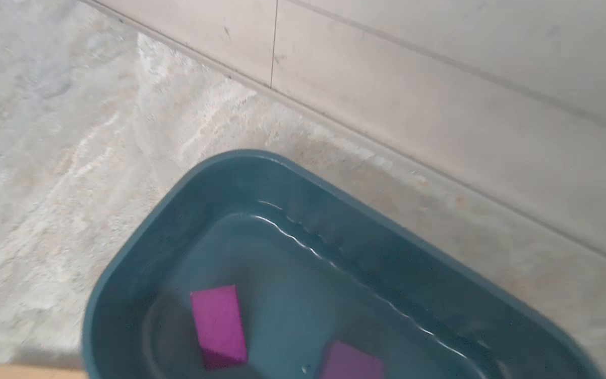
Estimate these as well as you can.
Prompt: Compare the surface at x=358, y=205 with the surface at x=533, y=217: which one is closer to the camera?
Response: The surface at x=358, y=205 is in front.

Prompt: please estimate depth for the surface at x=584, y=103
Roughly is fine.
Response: Looks like 9 inches.

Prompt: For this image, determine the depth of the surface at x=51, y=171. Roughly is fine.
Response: Depth: 10 inches.

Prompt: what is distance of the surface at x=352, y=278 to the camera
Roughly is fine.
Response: It's roughly 10 inches from the lens.

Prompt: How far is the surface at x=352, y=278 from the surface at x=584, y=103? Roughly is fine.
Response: About 6 inches.

